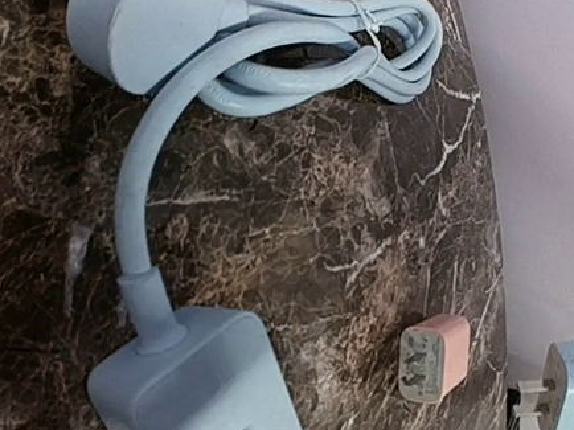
How far away from the viewer does the surface at (300,28) sit? Tell me briefly. Its depth is about 12.9 cm.
How far away from the viewer does the surface at (192,308) sit? Tell me briefly. Its depth is about 11.5 cm.
How far away from the viewer does the surface at (398,7) sit? Tell me briefly. Its depth is about 18.9 cm.
How far away from the viewer does the surface at (394,179) sit? Tell me briefly. Its depth is about 23.4 cm.
How far away from the viewer does the surface at (557,115) sit? Tell me briefly. Its depth is about 40.6 cm.
How far away from the viewer does the surface at (404,39) sit? Tell me briefly. Its depth is about 23.2 cm.
I'd like the distance from the camera to the surface at (189,335). Tell me briefly. About 10.3 cm.
